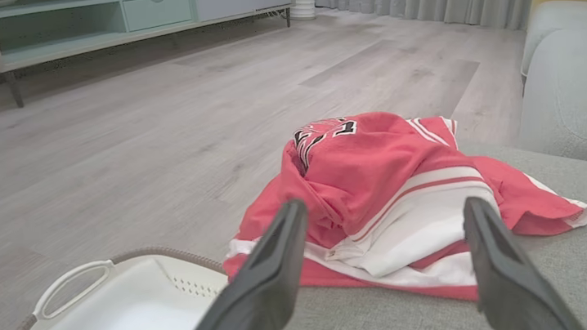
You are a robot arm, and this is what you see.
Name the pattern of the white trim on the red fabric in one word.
Stripes
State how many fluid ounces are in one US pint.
16 fluid ounces
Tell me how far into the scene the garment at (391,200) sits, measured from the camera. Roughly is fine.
0.3 meters.
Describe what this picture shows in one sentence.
A crumpled red and white garment lies on a grey fabric surface between two dark gripper fingers, with a white basket to the left and a living room with a pale wood-look floor behind.
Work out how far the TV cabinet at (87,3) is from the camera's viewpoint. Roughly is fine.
1.9 meters.
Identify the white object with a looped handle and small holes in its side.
A plastic basket
